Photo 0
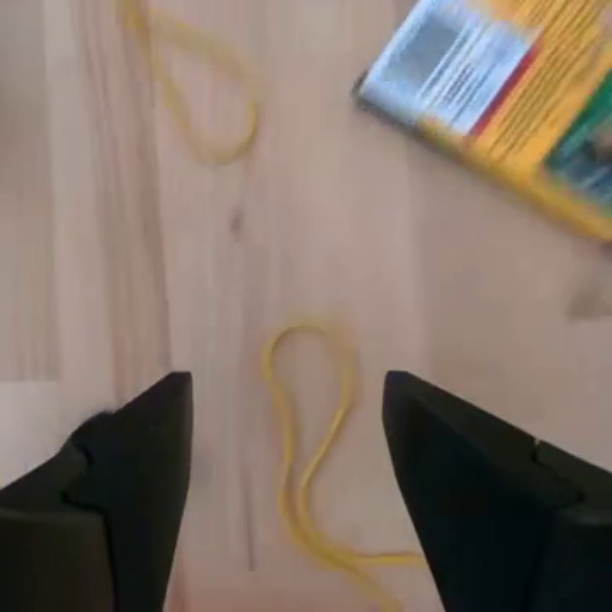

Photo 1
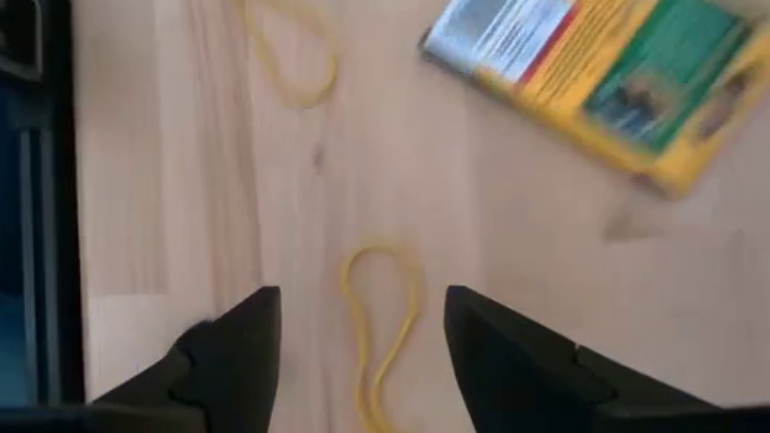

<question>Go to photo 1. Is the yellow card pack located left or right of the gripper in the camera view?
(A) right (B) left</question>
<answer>A</answer>
